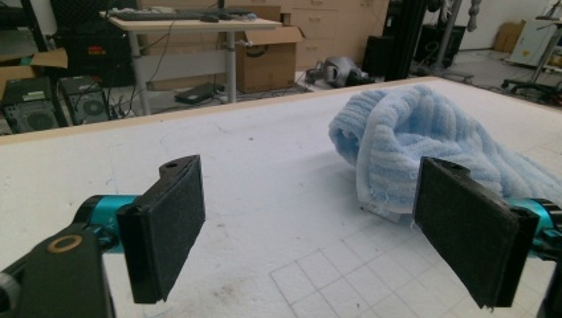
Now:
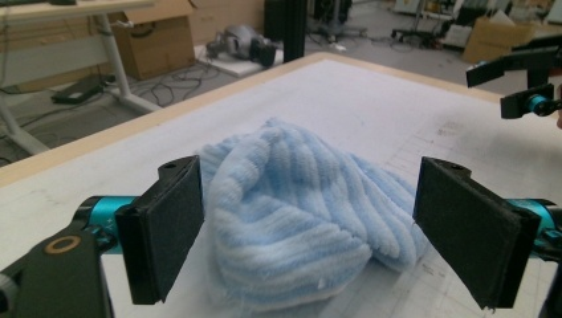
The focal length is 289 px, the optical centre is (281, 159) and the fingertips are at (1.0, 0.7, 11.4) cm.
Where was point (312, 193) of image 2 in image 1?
[448, 141]
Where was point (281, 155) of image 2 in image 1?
[427, 105]
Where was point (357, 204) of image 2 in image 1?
[490, 156]
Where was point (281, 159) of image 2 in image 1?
[427, 109]
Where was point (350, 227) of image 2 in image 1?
[484, 168]
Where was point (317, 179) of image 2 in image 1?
[454, 132]
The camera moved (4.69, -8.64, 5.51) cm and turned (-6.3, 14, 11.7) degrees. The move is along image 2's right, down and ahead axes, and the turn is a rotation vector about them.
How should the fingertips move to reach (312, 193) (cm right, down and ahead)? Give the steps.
Match in image 1: (448, 141)
Lens distortion: small
With the camera's turn undone = (448, 141) rotated by (6.3, -14, -11.7) degrees = (357, 88)
Disparity in y = 88 - 193 = -105 px
Pixels from centre = 88 - 159 = -71 px
Depth = (focal length · move down - pixels from centre · move ahead) / disparity = (289 · (-8.64) - (-71) · 5.51) / (-105) = (-2496.96 - (-391.21)) / (-105) = -2105.75 / (-105) = 20.1 cm
Right of the camera = (x - centre x) · depth / focal length = (312 - 281) · 20.1 / 289 = 2.2 cm
Down from the camera = (y - centre y) · depth / focal length = (193 - 159) · 20.1 / 289 = 2.4 cm
Offset = (right, down, depth) - fingertips = (2.2, 2.4, 20.1) - (1.0, 0.7, 11.4) = (1.2, 1.7, 8.7) cm
Is that point where the fingertips would close? no
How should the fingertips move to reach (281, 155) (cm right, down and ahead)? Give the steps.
Match in image 1: (427, 105)
Lens distortion: small
With the camera's turn undone = (427, 105) rotated by (6.3, -14, -11.7) degrees = (334, 57)
Disparity in y = 57 - 155 = -98 px
Pixels from centre = 57 - 159 = -102 px
Depth = (focal length · move down - pixels from centre · move ahead) / disparity = (289 · (-8.64) - (-102) · 5.51) / (-98) = (-2496.96 - (-562.02)) / (-98) = -1934.94 / (-98) = 19.7 cm
Right of the camera = (x - centre x) · depth / focal length = (281 - 281) · 19.7 / 289 = 0.0 cm
Down from the camera = (y - centre y) · depth / focal length = (155 - 159) · 19.7 / 289 = -0.3 cm
Offset = (right, down, depth) - fingertips = (0.0, -0.3, 19.7) - (1.0, 0.7, 11.4) = (-1.0, -1.0, 8.3) cm
Is that point where the fingertips would close? no
